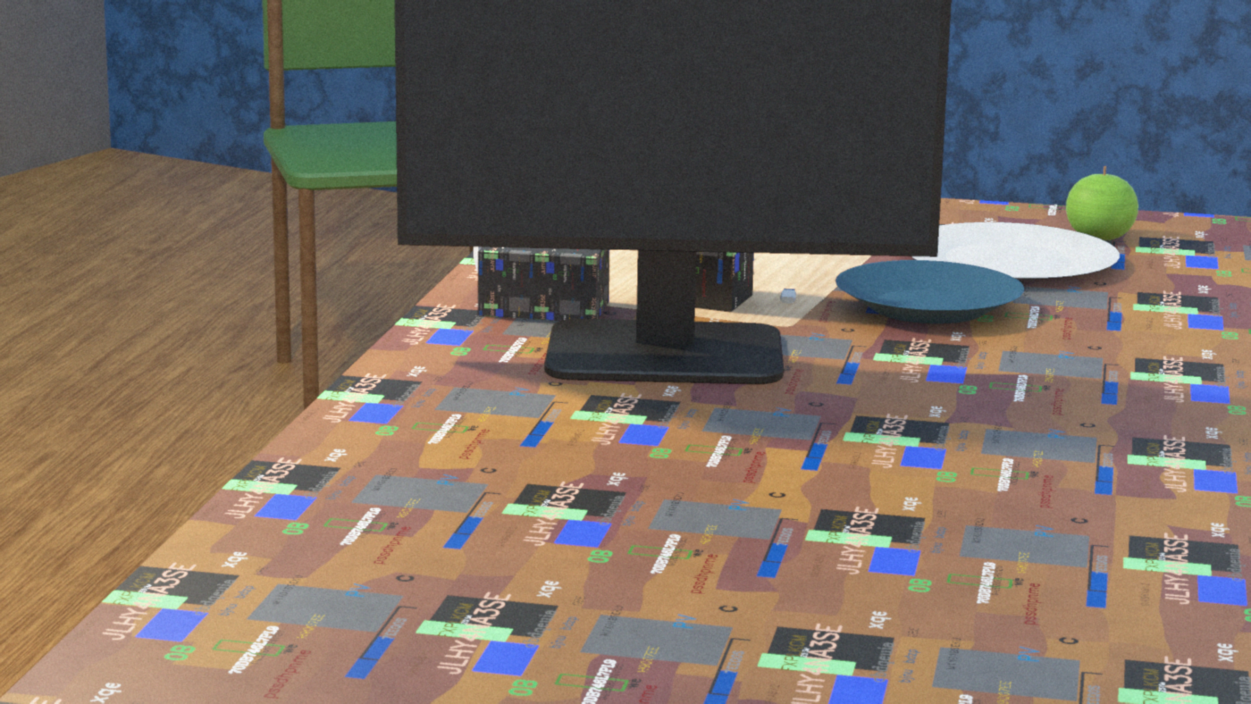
[request] Check whether the plate at (1023, 249) lies at a greater depth than the monitor at (671, 149).
[reply] Yes.
[request] Relative to the camera, is the spot at (3, 136) farther off than the plug at (788, 296)?
[reply] Yes.
[request] Does the gap between the lens and the spot at (624, 252) exceed 2 m?
[reply] Yes.
[request] In this photo, does the box at (542, 282) lie less than 5.6 m from the point the shot was taken from?
[reply] Yes.
[request] What's the z-distance of the spot at (613, 321) from the camera?
[reply] About 2.40 m from the camera.
